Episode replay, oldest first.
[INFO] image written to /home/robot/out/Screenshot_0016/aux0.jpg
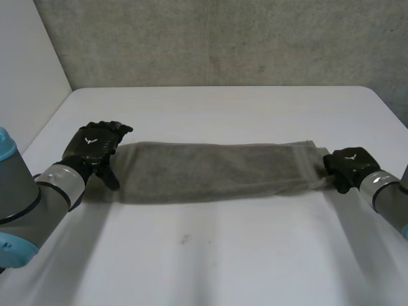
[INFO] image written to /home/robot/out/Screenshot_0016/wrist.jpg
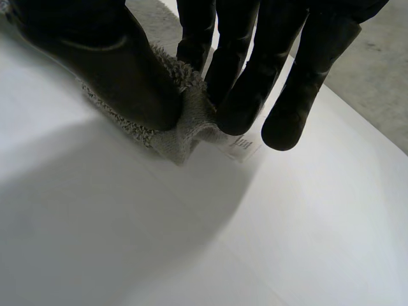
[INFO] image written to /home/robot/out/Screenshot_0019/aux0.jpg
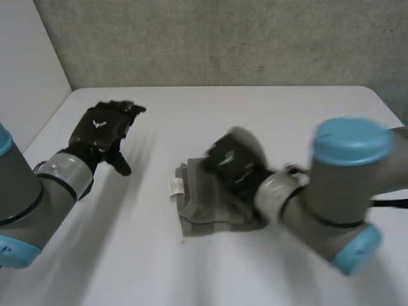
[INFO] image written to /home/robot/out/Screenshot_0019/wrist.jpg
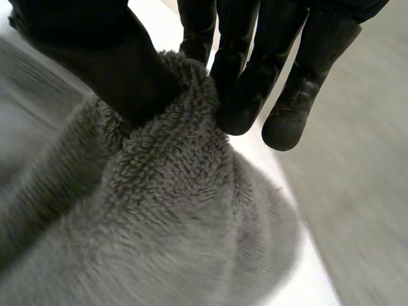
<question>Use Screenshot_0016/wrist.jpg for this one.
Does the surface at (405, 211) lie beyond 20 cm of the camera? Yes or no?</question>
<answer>Yes</answer>
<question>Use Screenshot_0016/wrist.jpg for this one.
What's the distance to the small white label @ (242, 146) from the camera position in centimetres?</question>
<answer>18.9</answer>
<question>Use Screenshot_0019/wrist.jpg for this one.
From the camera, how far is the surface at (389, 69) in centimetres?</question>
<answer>59.0</answer>
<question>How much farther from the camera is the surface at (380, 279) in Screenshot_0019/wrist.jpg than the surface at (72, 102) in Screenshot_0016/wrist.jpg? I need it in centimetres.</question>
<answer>37.2</answer>
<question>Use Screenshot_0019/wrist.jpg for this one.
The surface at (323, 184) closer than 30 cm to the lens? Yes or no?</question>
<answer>No</answer>
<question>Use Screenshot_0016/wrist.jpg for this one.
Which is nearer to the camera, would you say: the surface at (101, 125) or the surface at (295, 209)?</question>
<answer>surface at (101, 125)</answer>
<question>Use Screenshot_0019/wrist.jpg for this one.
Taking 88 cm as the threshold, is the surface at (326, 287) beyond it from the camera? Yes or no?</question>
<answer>No</answer>
